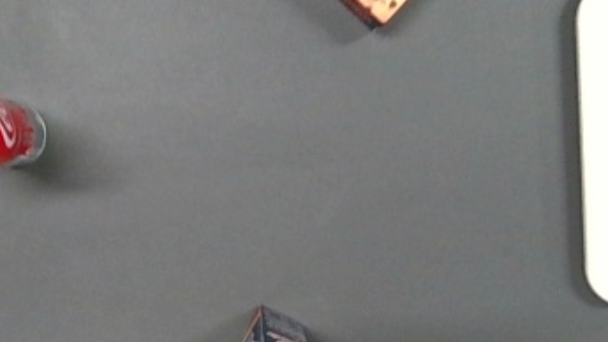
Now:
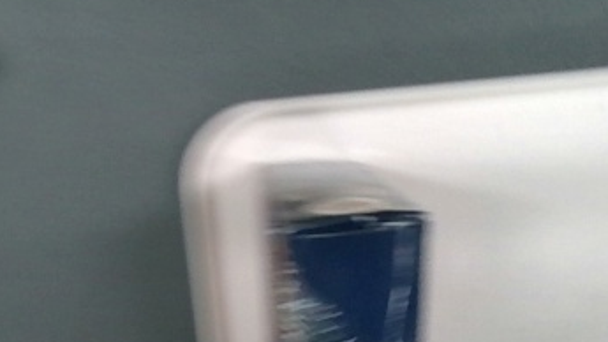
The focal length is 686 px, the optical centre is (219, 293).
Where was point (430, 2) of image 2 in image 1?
out of view
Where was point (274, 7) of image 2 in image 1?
out of view
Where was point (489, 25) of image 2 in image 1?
out of view
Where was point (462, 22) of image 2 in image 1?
out of view
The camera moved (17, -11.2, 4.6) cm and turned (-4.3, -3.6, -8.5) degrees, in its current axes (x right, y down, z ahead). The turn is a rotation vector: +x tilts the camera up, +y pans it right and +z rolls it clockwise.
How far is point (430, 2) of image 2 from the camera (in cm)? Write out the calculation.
Match in image 1: out of view, so can't triangulate
Estimated depth ≈ 25.6 cm
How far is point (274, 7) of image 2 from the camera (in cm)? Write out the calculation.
Match in image 1: out of view, so can't triangulate
Estimated depth ≈ 25.9 cm
